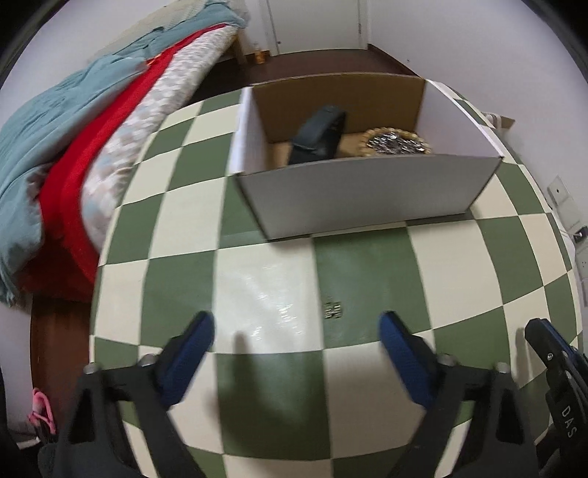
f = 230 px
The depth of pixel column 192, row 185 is 20.1 centimetres.
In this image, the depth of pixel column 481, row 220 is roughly 14.7 centimetres.
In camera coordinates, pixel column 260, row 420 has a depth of 11.0 centimetres.
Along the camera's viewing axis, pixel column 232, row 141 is 22.4 centimetres out.
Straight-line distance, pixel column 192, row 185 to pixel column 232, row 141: 6.9 centimetres.
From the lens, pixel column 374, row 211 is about 14.0 centimetres away.
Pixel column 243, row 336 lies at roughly 13.5 centimetres from the camera.
